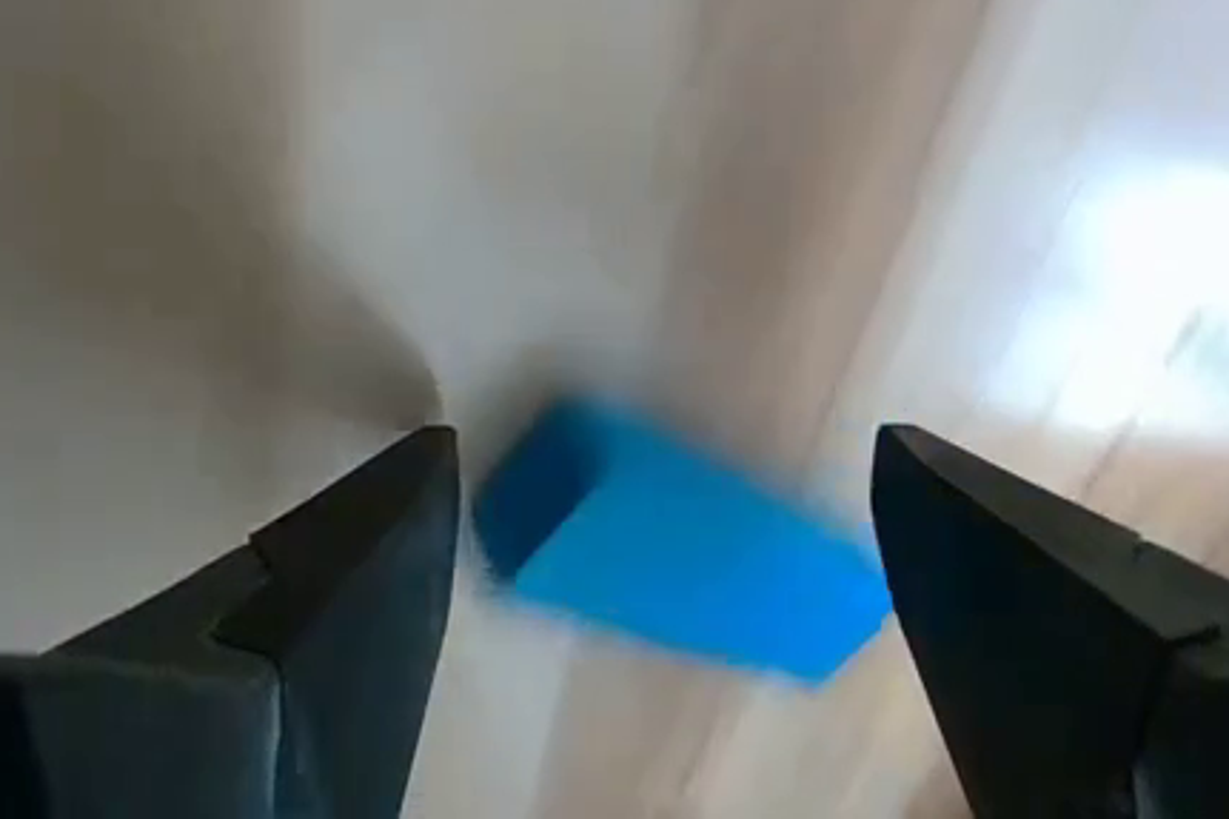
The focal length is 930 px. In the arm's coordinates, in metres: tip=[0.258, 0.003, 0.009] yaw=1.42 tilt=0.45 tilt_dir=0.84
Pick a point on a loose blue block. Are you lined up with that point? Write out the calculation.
Loose blue block: at (674, 546)
Going straight down, the gripper lands at: (635, 428)
Offset right in the image ~ 0.005 m
Offset up in the image ~ -0.018 m
Image right, in the arm's axes = (cos(yaw), sin(yaw)) = (cos(1.42), sin(1.42)) = (0.150, 0.989)
Image up, in the arm's axes = (-sin(yaw), cos(yaw)) = (-0.989, 0.150)
Move = offset right * image right + offset up * image up = 0.005 * (0.150, 0.989) + (-0.018) * (-0.989, 0.150) = (0.019, 0.002) m
New position = tip + move = (0.258, 0.003) + (0.019, 0.002) = (0.277, 0.005) m
Length of the move = sqrt(0.019**2 + 0.002**2) = 0.019 m
Lined up (within 0.02 m)? 0.019 < 0.02, so yes
